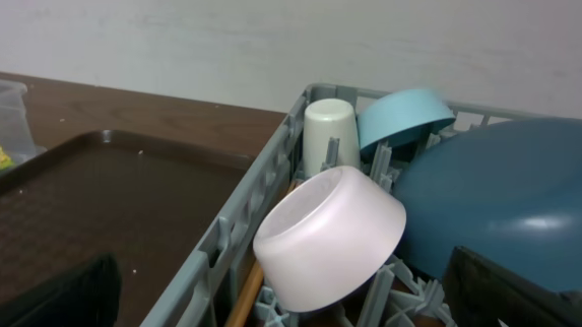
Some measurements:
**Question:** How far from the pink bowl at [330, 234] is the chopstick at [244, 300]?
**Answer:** approximately 9.0 centimetres

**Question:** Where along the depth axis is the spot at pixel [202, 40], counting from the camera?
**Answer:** approximately 60.1 centimetres

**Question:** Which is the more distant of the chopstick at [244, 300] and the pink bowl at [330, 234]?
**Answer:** the chopstick

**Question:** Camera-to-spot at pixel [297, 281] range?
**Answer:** approximately 21.1 centimetres

